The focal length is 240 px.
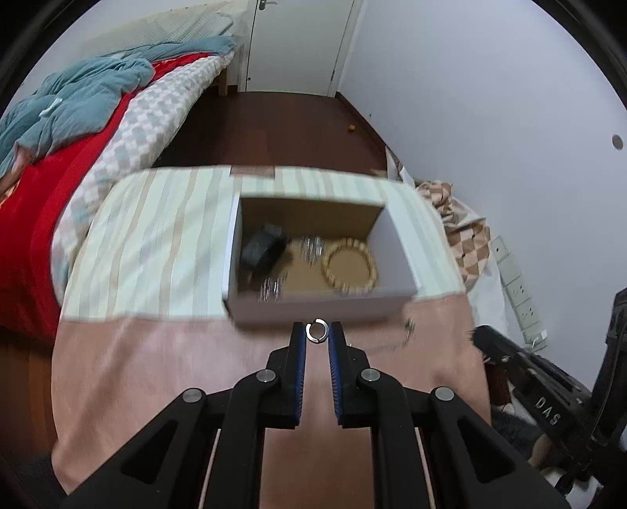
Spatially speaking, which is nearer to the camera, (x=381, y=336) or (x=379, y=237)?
(x=381, y=336)

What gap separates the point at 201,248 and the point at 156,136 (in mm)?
401

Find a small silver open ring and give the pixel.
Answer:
(316,331)

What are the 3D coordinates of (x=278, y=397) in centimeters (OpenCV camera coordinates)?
(-1.1, 4.1, 6.6)

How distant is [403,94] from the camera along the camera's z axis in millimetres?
1096

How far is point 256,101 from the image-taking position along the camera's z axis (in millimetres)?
1618

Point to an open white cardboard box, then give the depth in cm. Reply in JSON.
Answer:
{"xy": [321, 307], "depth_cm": 21.7}

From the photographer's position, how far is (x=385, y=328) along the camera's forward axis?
0.888 ft

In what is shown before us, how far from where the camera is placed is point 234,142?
3.956 ft

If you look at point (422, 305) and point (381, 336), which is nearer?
point (381, 336)

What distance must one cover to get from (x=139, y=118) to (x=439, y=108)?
3.977ft

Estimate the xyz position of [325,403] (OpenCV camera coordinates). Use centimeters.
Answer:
(1.0, 13.8, 21.2)

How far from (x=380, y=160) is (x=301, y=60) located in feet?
4.35

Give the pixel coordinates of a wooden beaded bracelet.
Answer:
(350, 266)

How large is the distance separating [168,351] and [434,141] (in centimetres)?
127.2

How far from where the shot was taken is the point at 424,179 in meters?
1.09

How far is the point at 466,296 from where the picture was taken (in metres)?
0.33

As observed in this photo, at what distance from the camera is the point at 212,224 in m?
0.30

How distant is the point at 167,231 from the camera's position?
27.6cm

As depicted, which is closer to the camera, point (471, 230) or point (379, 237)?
point (379, 237)
